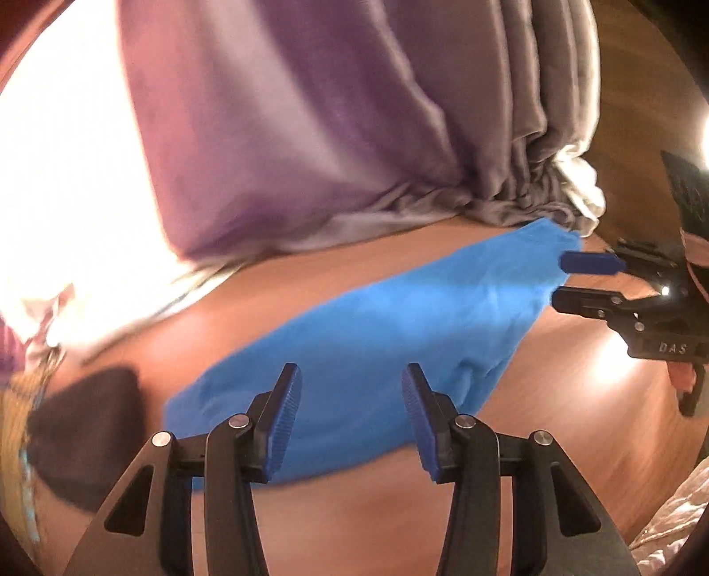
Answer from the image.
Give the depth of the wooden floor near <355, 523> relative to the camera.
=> about 17.7 cm
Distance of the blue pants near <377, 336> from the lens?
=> about 30.0 cm
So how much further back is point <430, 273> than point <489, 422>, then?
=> about 13.8 cm
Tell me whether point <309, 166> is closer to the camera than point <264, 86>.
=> no
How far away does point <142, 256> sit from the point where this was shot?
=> about 34.2 cm
